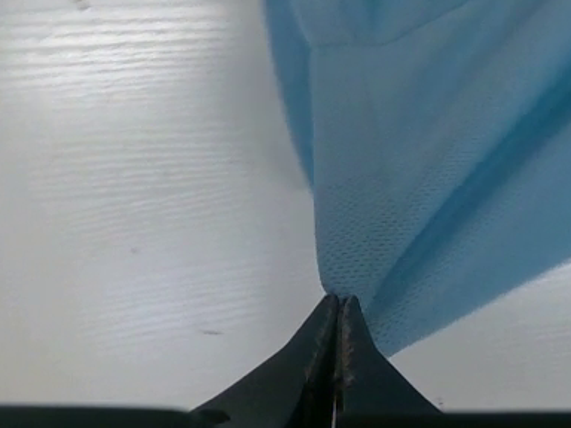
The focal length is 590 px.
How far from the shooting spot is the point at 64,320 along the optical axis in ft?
1.023

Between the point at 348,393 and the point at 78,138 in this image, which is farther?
the point at 78,138

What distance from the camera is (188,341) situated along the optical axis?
1.048 feet

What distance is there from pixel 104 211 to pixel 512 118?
197 mm

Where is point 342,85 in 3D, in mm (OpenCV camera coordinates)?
(27, -59, 268)

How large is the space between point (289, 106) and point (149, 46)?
6.7 cm

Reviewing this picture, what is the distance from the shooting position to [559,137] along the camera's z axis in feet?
0.858

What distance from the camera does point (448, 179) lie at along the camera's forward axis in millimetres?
244

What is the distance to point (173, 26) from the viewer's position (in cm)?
26.9

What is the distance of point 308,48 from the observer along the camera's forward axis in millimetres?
269

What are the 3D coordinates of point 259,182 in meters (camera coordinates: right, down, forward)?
(-0.012, -0.015, 0.293)

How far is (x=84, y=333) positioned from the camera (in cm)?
31.5

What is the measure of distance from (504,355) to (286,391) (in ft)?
0.947

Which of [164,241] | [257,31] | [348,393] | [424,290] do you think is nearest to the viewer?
[348,393]

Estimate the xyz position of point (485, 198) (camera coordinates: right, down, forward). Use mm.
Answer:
(91, -7, 257)

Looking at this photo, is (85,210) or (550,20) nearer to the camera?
(550,20)

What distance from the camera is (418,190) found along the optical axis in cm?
24.2

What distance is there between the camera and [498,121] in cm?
25.3

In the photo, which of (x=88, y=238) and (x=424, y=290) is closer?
(x=424, y=290)

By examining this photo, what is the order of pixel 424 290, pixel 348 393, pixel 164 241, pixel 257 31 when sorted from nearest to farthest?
pixel 348 393 → pixel 424 290 → pixel 257 31 → pixel 164 241

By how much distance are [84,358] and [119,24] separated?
0.171m

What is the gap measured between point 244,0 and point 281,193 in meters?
0.091

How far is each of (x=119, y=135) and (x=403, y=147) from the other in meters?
0.131
